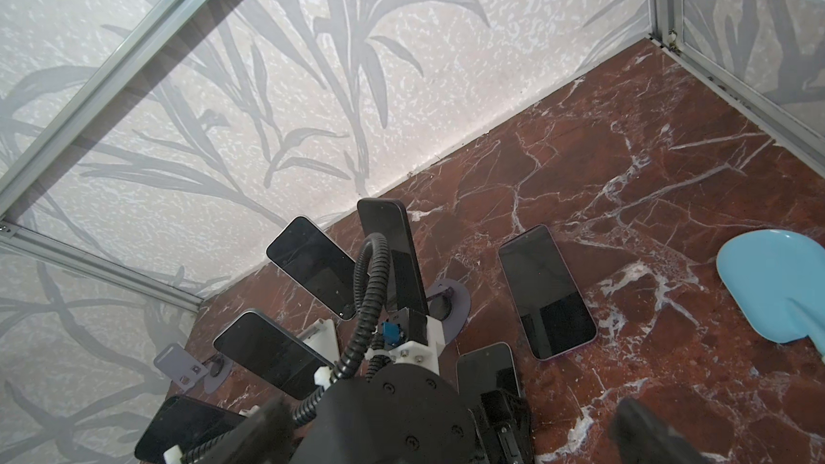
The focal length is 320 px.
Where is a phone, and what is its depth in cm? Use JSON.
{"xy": [554, 313], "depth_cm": 35.1}
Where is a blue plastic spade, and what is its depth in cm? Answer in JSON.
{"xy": [793, 291], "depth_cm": 25.5}
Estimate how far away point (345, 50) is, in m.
0.505
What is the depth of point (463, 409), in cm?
17.6
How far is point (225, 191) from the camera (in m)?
0.661
